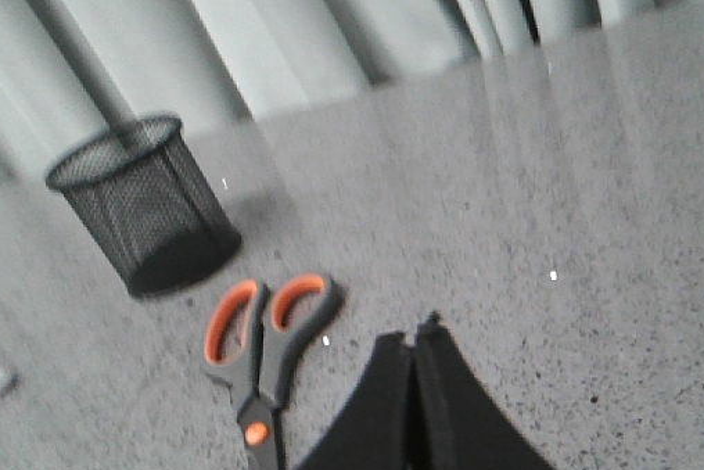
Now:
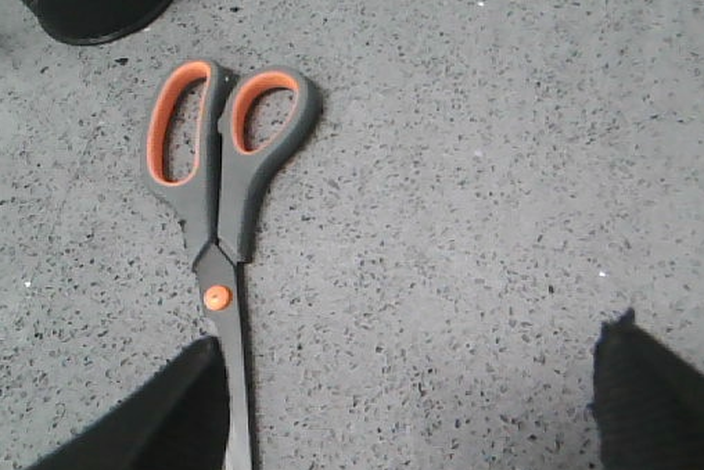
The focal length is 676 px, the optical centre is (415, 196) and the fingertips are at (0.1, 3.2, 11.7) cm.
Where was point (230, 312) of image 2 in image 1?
[268, 444]
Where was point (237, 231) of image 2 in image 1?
[275, 384]
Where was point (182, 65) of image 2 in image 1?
[235, 287]
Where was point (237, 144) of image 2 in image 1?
[276, 327]
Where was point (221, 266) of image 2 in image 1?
[261, 412]
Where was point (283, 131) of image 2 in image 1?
[312, 312]
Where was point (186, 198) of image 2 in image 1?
[234, 369]
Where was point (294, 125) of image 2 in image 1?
[321, 306]
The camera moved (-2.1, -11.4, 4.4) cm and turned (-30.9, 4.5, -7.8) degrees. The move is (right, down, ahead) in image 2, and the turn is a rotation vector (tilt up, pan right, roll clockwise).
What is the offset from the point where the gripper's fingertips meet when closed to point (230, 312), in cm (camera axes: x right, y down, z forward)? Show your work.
Match in image 1: (268, 444)
Lens distortion: small
Without the rotation = (268, 444) rotated by (30.9, -4.5, 7.8) degrees = (210, 44)
Shift in y = 44 − 312 = -268 px
Pixels from centre = 44 − 196 = -152 px
Depth = (focal length × move down − pixels from centre × move ahead) ÷ shift = (676 × (-11.4) − (-152) × 4.4) ÷ (-268) = (-7706.4 − (-668.8)) ÷ (-268) = -7037.6 ÷ (-268) = 26.3 cm
Right of the camera = (x − centre x) × depth ÷ focal length = (230 − 415) × 26.3 ÷ 676 = -7.2 cm
Down from the camera = (y − centre y) × depth ÷ focal length = (312 − 196) × 26.3 ÷ 676 = 4.5 cm
Offset = (right, down, depth) − fingertips = (-7.2, 4.5, 26.3) − (0.1, 3.2, 11.7) = (-7.3, 1.3, 14.6) cm
Would the fingertips close on that exact spot? no
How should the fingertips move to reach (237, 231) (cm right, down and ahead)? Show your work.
Match in image 1: (275, 384)
Lens distortion: small
Without the rotation = (275, 384) rotated by (30.9, -4.5, 7.8) degrees = (217, -14)
Shift in y = -14 − 231 = -245 px
Pixels from centre = -14 − 196 = -210 px
Depth = (focal length × move down − pixels from centre × move ahead) ÷ shift = (676 × (-11.4) − (-210) × 4.4) ÷ (-245) = (-7706.4 − (-924)) ÷ (-245) = -6782.4 ÷ (-245) = 27.7 cm
Right of the camera = (x − centre x) × depth ÷ focal length = (237 − 415) × 27.7 ÷ 676 = -7.3 cm
Down from the camera = (y − centre y) × depth ÷ focal length = (231 − 196) × 27.7 ÷ 676 = 1.4 cm
Offset = (right, down, depth) − fingertips = (-7.3, 1.4, 27.7) − (0.1, 3.2, 11.7) = (-7.4, -1.8, 16.0) cm
Would the fingertips close on that exact spot? no
